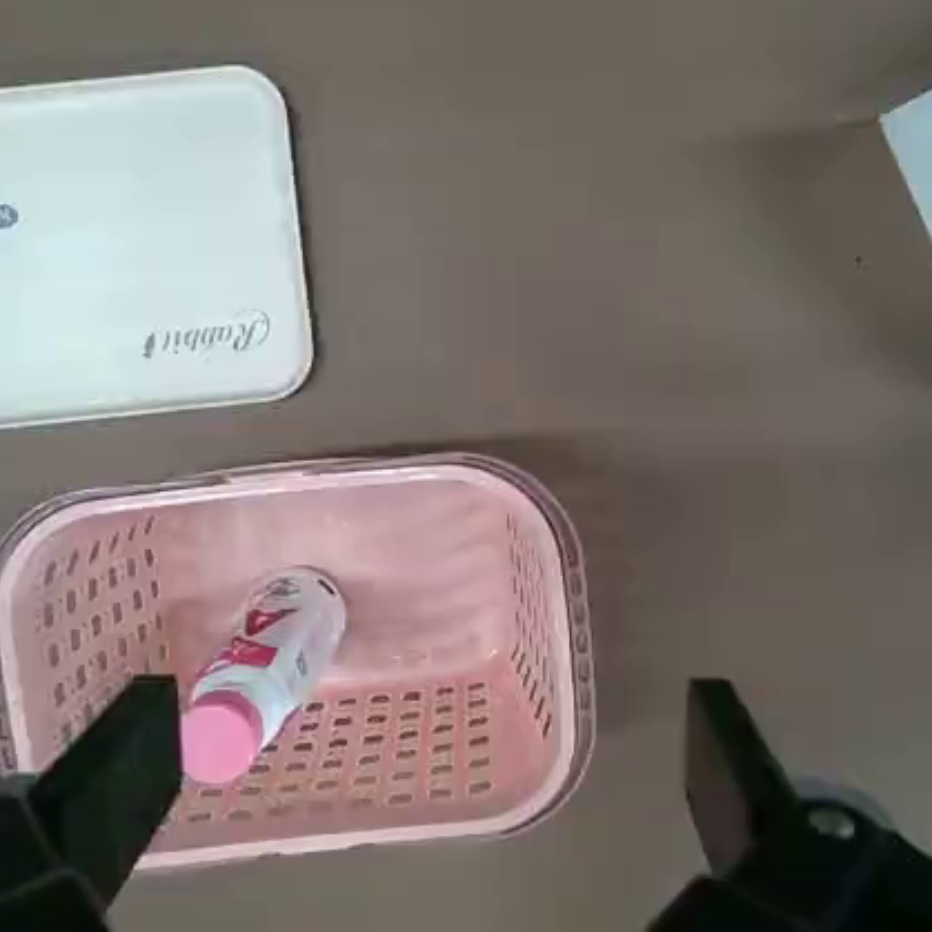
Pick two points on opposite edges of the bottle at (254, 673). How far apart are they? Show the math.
True size ≈ 5.0 cm
Edge pixels: (219, 651), (300, 703)
Size in the image = √((300 - 219)² + (703 - 651)²) = 96 px
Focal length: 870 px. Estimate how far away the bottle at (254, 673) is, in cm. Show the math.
Depth = focal length × true size / size in the image = 870 × 5.0 / 96 = 45.3 cm
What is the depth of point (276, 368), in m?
0.584
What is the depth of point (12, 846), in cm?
9.2
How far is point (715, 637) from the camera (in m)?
0.608
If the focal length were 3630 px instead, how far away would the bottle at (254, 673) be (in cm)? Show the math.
Depth = focal length × true size / size in the image = 3630 × 5.0 / 96 = 189.1 cm
